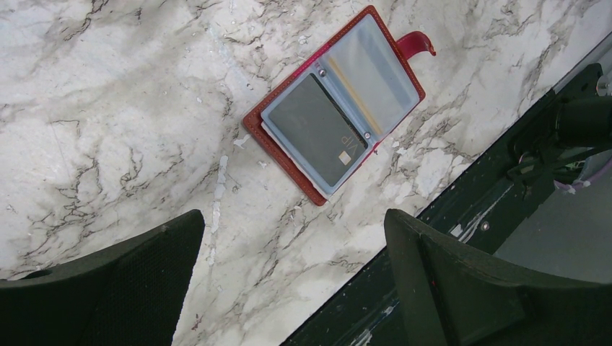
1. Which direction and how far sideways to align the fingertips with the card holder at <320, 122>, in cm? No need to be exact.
right 2
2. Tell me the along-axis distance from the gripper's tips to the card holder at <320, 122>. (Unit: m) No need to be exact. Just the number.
0.12
